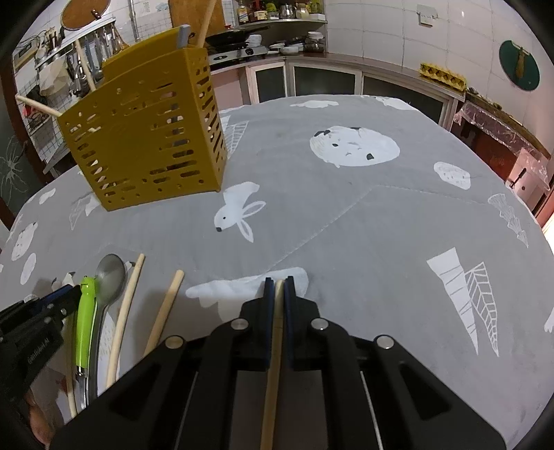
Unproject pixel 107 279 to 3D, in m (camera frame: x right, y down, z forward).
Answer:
(-0.136, 0.042, 0.127)

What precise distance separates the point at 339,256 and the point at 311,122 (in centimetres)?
20.4

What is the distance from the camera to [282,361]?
97 mm

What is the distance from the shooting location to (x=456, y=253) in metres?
0.122

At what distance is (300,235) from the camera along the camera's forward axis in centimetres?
14.8

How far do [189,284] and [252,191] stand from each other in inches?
3.64

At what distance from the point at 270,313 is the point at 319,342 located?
0.087ft

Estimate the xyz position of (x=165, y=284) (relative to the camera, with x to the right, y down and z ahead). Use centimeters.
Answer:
(-7.8, 3.9, 13.1)

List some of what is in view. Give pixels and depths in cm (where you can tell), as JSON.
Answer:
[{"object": "yellow slotted utensil holder", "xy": [145, 138], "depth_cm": 14.2}, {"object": "table", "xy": [381, 225], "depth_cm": 14.7}, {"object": "frog utensil", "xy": [85, 318]}]

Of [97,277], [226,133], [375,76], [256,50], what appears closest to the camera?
[97,277]

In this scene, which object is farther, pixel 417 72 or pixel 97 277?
pixel 417 72

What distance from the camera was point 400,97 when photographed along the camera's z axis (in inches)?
31.62

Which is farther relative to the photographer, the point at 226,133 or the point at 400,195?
the point at 226,133

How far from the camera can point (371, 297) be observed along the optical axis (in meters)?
0.114

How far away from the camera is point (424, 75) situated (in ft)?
2.501

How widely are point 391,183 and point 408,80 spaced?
969 millimetres

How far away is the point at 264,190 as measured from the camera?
0.180 metres

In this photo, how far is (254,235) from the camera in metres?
0.151
